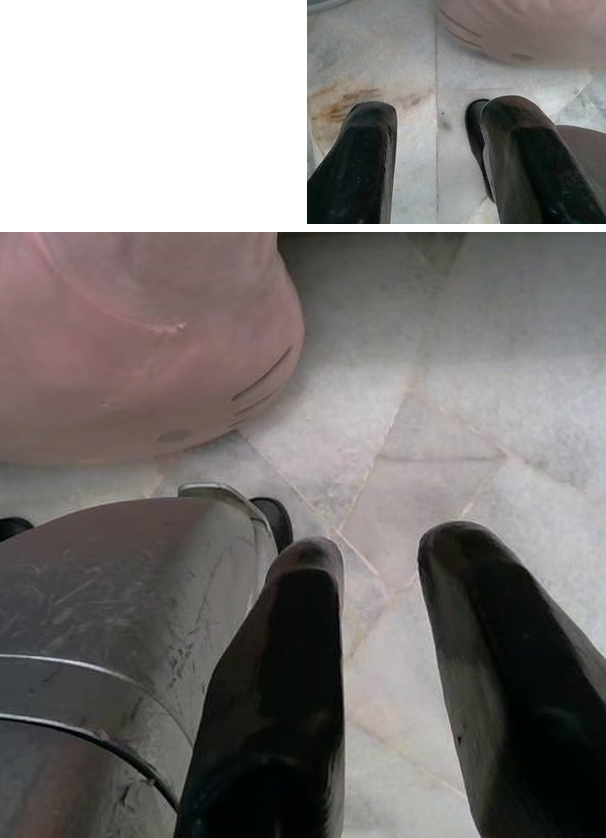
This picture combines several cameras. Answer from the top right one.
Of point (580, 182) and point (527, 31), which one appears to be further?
point (527, 31)

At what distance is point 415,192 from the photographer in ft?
2.134

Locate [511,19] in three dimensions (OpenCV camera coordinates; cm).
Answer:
(6.2, -10.6, 39.4)

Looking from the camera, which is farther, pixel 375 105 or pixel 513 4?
pixel 513 4

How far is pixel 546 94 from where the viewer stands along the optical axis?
641mm

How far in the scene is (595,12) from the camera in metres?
0.360

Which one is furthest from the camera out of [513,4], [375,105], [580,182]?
[513,4]

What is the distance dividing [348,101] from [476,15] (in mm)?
343

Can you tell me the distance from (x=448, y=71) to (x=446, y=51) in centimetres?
3.8

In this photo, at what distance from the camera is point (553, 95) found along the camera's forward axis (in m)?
0.642

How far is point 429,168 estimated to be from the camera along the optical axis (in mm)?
646

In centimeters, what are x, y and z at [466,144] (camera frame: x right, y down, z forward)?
(1.7, 5.8, 64.2)

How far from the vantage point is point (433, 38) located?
0.623 meters

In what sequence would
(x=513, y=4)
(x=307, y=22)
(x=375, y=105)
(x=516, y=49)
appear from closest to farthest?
(x=375, y=105) → (x=513, y=4) → (x=516, y=49) → (x=307, y=22)

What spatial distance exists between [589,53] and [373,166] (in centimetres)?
44.4

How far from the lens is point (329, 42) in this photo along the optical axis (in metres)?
0.638

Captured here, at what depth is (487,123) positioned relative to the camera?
10.1cm

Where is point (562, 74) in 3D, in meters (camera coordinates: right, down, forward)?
(0.187, -0.068, 0.636)

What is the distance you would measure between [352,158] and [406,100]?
579 mm

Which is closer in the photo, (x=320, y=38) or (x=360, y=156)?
(x=360, y=156)

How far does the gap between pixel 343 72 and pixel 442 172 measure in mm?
268

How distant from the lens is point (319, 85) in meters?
0.645

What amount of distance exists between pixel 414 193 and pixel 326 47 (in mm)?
329
